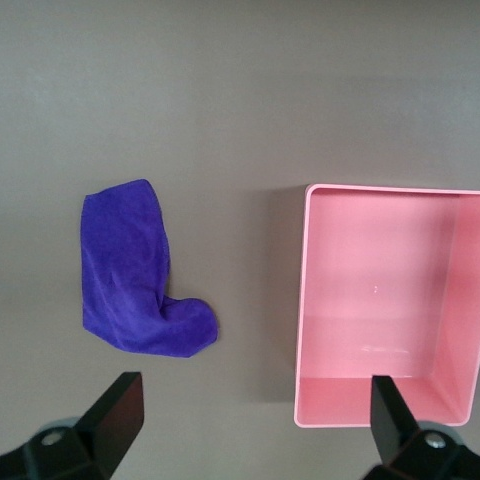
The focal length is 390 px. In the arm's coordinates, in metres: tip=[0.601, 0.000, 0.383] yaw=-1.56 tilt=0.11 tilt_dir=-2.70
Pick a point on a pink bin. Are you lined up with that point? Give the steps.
Pink bin: at (400, 260)
Spot straight below the gripper: (262, 224)
Error right in the image ≈ 0.199 m
Error up in the image ≈ -0.058 m
Image right, in the arm's axes = (cos(yaw), sin(yaw)) = (cos(-1.56), sin(-1.56)) = (0.011, -1.000)
Image up, in the arm's axes = (-sin(yaw), cos(yaw)) = (1.000, 0.011)
Move = error right · image right + error up · image up = 0.199 · (0.011, -1.000) + (-0.058) · (1.000, 0.011) = (-0.056, -0.200) m
Goal = tip + move = (0.601, 0.000) + (-0.056, -0.200) = (0.545, -0.200) m
Distance to move = √((-0.056)² + (-0.200)²) = 0.208 m
Lined up (within 0.02 m)? 0.208 ≥ 0.02, so no
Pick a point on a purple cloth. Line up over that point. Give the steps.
Purple cloth: at (129, 312)
Spot straight below the gripper: (262, 224)
Error right in the image ≈ -0.185 m
Error up in the image ≈ -0.114 m
Image right, in the arm's axes = (cos(yaw), sin(yaw)) = (cos(-1.56), sin(-1.56)) = (0.011, -1.000)
Image up, in the arm's axes = (-sin(yaw), cos(yaw)) = (1.000, 0.011)
Move = error right · image right + error up · image up = -0.185 · (0.011, -1.000) + (-0.114) · (1.000, 0.011) = (-0.116, 0.184) m
Goal = tip + move = (0.601, 0.000) + (-0.116, 0.184) = (0.485, 0.184) m
Distance to move = √((-0.116)² + 0.184²) = 0.218 m
Lined up to begin with (within 0.02 m)? 0.218 ≥ 0.02, so no
